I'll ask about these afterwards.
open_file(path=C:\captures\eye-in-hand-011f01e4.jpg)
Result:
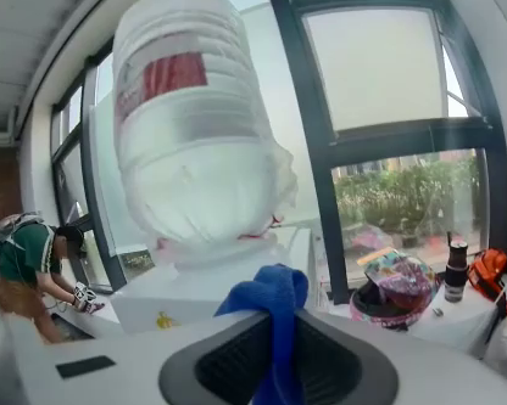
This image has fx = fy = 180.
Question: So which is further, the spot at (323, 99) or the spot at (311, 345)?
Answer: The spot at (323, 99) sits farther back.

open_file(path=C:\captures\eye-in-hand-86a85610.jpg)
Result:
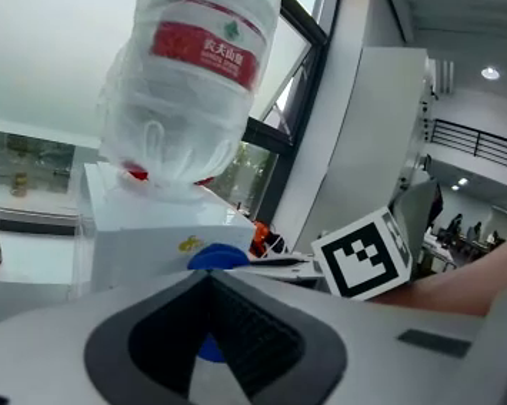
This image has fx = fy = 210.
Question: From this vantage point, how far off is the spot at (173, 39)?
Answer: It's about 0.23 m away.

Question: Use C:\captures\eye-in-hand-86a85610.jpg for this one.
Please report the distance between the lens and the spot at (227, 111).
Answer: Looks like 0.32 m.

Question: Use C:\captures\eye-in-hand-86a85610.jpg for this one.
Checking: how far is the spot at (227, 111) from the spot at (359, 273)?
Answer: Estimated: 0.27 m.

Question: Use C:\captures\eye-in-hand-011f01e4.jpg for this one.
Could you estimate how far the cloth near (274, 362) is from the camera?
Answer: Looks like 0.08 m.

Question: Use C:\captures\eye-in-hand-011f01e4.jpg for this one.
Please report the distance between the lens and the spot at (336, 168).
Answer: I'd estimate 0.72 m.

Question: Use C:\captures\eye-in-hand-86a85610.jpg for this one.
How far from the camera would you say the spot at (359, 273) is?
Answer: 0.18 m or so.

